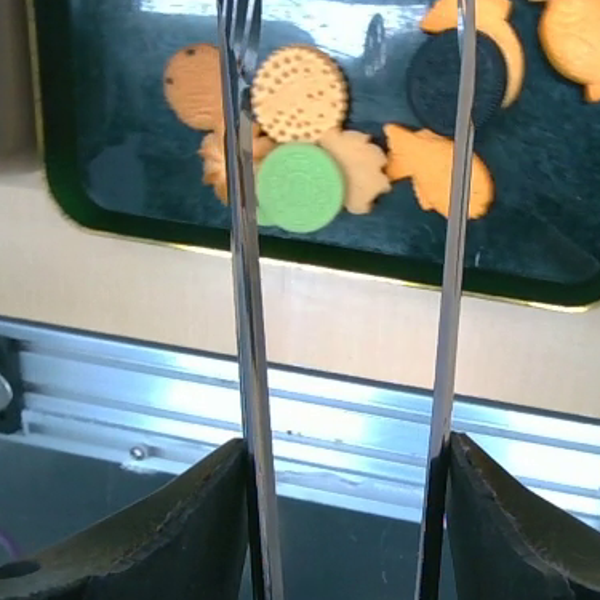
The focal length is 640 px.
Prompt: Does the orange fish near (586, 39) appear somewhere other than right of the photo's centre?
1: yes 2: no
Response: 2

Prompt: If this photo were flipped top-to-bottom, on which side of centre would the orange fish be: right or left?
1: right 2: left
Response: 1

Prompt: Which direction of camera yaw, left or right, would bring the black tray near (572, 165) closer to the middle of the image?
1: left 2: right
Response: 2

